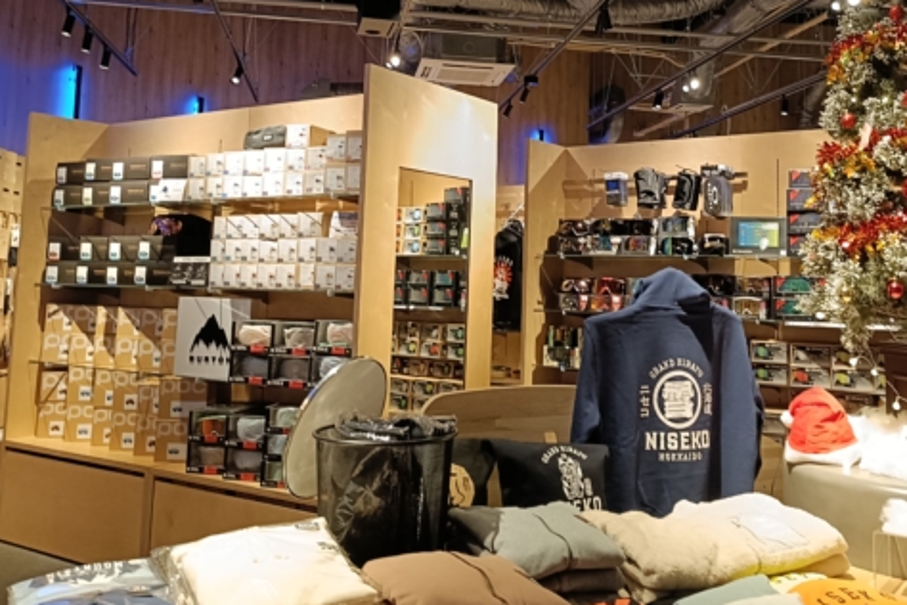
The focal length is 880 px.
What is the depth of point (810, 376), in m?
4.675
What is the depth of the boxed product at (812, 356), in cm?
474.2
